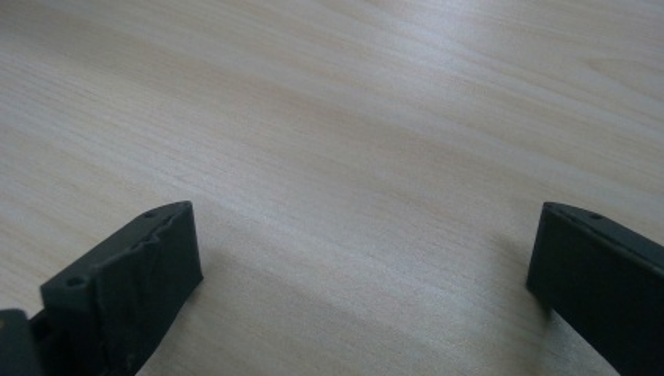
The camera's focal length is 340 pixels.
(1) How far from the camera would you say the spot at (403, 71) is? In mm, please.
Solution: 137 mm
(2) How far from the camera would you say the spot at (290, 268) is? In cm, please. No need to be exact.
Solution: 10 cm
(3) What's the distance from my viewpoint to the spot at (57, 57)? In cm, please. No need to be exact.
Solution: 14 cm
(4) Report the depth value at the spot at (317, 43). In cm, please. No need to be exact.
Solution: 14 cm
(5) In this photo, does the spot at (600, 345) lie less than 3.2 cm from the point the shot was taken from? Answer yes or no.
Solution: No
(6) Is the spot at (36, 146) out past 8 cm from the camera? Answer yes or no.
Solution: Yes
